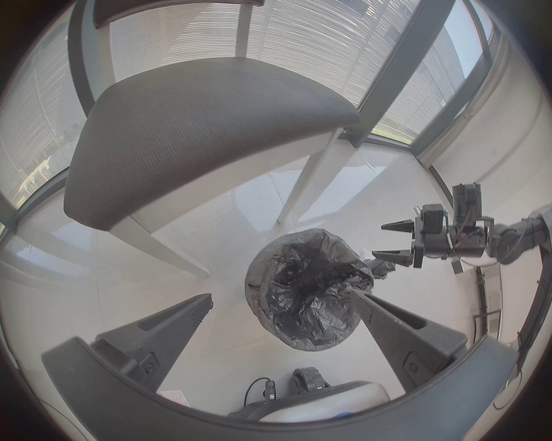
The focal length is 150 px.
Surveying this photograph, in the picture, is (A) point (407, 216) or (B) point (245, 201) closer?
(B) point (245, 201)

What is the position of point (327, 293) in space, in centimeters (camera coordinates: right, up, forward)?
(11.2, -16.1, 30.0)

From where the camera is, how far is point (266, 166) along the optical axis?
7.21 inches

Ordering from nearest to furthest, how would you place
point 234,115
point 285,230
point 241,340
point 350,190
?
1. point 234,115
2. point 241,340
3. point 285,230
4. point 350,190

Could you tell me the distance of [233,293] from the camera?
1.401 feet

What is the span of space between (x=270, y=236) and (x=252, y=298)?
308mm

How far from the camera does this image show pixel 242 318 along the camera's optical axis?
0.40 m

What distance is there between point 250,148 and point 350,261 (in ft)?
0.97

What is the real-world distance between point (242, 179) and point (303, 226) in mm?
454

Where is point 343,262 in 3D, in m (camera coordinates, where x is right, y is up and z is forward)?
(0.145, -0.089, 0.298)

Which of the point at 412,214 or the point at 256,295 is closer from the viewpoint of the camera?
the point at 256,295

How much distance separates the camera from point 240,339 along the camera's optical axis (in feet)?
1.21

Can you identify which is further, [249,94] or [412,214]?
[412,214]

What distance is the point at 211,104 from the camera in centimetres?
9.1

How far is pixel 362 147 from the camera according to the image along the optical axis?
1048 mm

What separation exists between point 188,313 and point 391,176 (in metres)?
1.41

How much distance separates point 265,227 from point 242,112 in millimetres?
466

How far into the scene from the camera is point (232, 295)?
42.4 cm

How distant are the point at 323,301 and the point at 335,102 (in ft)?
1.21

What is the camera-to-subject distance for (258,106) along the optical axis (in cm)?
10.4

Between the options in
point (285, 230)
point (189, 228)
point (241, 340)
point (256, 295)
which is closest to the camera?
point (256, 295)

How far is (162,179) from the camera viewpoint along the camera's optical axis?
7.5 centimetres

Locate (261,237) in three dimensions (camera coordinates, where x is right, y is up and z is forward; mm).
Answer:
(-53, -59, 530)
